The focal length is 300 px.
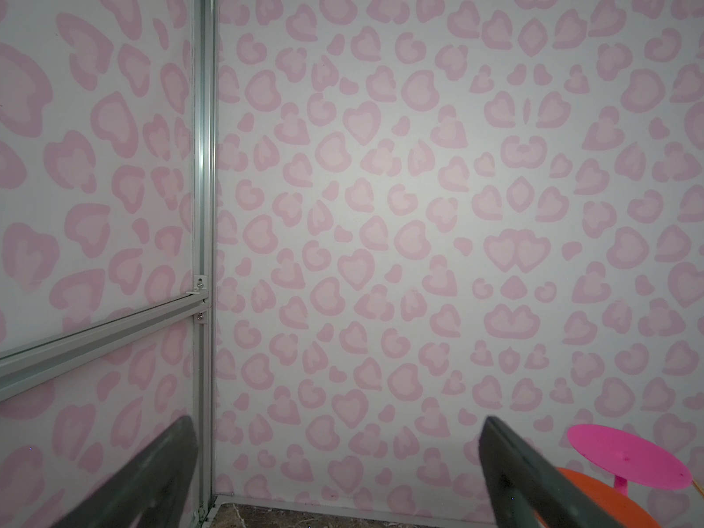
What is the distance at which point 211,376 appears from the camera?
1.913ft

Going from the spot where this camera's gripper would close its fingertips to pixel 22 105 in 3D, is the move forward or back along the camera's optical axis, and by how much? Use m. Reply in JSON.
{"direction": "forward", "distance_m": 0.171}

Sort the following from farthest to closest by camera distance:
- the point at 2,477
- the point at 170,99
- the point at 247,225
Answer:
the point at 247,225 > the point at 170,99 > the point at 2,477

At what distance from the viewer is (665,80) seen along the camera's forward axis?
0.559 metres

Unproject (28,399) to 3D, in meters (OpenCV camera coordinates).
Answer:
(-0.331, 0.130, 0.281)

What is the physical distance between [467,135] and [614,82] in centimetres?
26.7

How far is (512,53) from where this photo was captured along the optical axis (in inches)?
22.13

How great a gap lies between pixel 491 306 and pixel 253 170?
1.728 ft

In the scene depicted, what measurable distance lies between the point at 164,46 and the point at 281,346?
1.722 ft

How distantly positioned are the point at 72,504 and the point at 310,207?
0.514 metres

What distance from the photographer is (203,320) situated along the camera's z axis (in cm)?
55.9

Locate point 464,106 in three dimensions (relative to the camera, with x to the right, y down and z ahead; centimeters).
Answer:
(20.9, -27.8, 57.0)

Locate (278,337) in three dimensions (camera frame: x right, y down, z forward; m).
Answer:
(-0.153, 0.141, 0.595)

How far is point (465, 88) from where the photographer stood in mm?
567

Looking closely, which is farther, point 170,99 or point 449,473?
point 449,473

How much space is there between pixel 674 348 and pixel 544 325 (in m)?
0.232

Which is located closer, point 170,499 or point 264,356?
point 170,499

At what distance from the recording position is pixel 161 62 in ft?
1.474

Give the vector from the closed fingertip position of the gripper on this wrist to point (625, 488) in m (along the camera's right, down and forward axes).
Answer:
(0.226, 0.118, 0.158)

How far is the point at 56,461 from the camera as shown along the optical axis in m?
0.312

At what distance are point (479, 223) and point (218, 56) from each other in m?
0.587

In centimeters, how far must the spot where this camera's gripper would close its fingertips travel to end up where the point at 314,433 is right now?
58.7

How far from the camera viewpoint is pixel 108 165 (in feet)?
1.189

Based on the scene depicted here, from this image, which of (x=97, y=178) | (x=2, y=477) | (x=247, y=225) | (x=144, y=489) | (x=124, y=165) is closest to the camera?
(x=144, y=489)

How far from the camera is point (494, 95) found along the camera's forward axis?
1.863 ft

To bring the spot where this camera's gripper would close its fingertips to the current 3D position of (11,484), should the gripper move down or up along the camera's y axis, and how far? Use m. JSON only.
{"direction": "down", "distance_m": 0.151}
